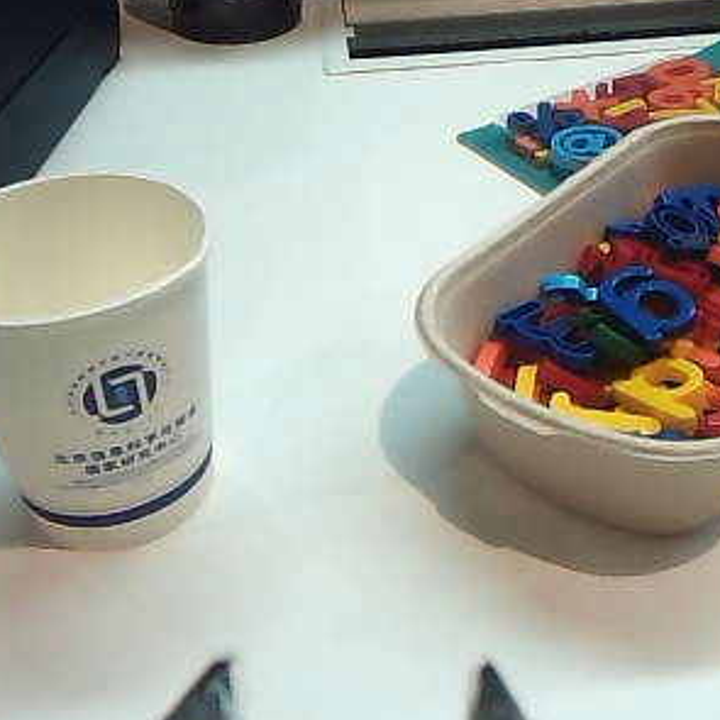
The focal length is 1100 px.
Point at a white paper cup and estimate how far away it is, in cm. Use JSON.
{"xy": [57, 286], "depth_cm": 31.7}
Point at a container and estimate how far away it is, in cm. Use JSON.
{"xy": [630, 482], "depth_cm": 28.4}
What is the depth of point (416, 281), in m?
0.416
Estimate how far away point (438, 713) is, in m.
0.264
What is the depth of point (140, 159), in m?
0.503
